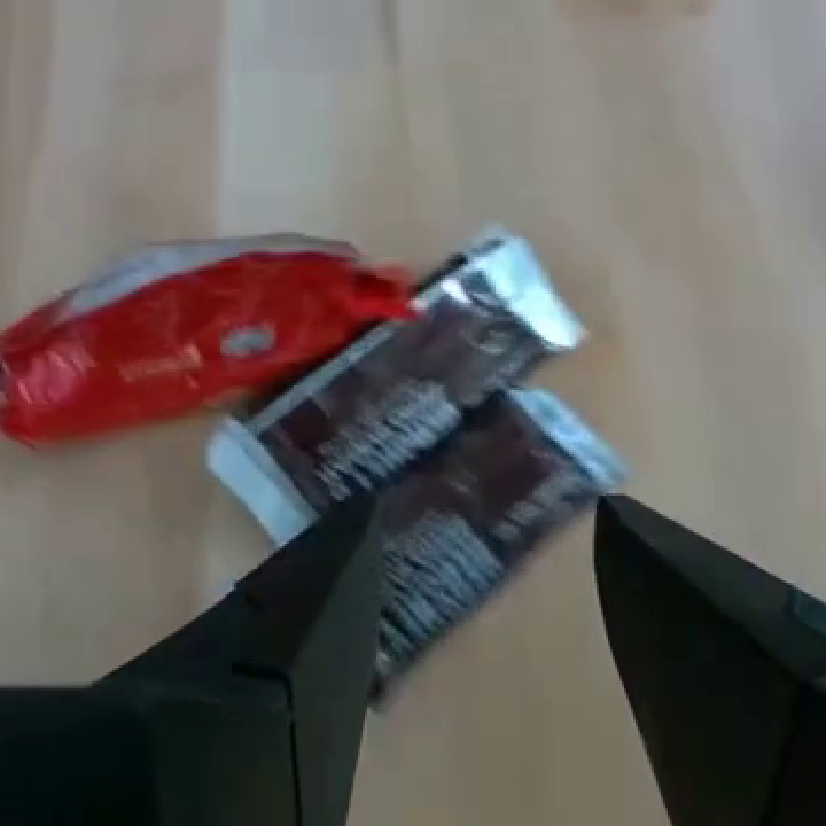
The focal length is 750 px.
**In the camera's view, should the gripper head left or right to get from the black-and-silver candy at pixel column 404, row 448 to the red candy at pixel column 166, row 345?
(a) right (b) left**
b

**Suppose a light puff of air blows the black-and-silver candy at pixel column 404, row 448 slightly toward the camera's left. Do the black-and-silver candy at pixel column 404, row 448 and the red candy at pixel column 166, row 345 end up closer together or further apart?
(a) further apart (b) closer together**
b

